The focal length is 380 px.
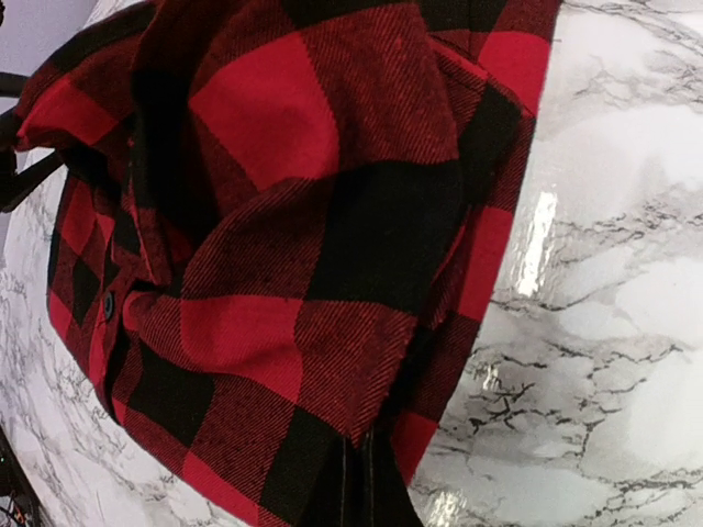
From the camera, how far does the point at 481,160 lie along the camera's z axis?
0.116 meters

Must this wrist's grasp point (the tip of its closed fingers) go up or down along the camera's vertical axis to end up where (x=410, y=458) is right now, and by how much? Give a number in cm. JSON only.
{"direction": "down", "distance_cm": 2.0}

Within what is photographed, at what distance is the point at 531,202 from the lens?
12.3cm

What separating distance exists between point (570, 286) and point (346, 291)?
0.252 feet

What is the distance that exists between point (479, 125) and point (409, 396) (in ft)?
0.310

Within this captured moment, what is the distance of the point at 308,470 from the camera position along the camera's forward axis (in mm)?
107

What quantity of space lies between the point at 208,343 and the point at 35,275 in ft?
1.130

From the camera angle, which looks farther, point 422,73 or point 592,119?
point 592,119

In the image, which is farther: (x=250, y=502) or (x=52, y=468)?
(x=52, y=468)

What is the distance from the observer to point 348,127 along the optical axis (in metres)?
0.106

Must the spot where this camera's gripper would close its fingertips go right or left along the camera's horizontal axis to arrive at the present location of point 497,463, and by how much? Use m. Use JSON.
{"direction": "right", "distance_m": 0.053}

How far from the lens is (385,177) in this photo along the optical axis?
4.36 inches

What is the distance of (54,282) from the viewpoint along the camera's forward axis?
8.02 inches

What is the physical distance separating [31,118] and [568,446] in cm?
25.9

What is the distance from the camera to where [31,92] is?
12.4 cm

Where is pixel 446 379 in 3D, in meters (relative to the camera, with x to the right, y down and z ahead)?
(0.036, 0.041, 0.123)

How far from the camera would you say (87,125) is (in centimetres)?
13.9

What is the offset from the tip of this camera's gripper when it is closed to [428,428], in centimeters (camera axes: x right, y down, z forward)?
(3.0, 0.8, 3.0)

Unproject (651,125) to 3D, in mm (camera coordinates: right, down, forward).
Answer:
(118, -51, 104)

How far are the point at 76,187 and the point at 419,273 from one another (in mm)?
222

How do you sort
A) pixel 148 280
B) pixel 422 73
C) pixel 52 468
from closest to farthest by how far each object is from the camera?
pixel 422 73 < pixel 148 280 < pixel 52 468

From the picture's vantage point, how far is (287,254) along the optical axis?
4.55 inches

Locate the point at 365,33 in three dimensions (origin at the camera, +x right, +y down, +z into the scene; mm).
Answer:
(6, -62, 90)

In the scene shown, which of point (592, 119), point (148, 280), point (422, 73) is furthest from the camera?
point (148, 280)

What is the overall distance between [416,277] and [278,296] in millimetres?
42

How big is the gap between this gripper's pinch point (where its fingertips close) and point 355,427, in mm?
7
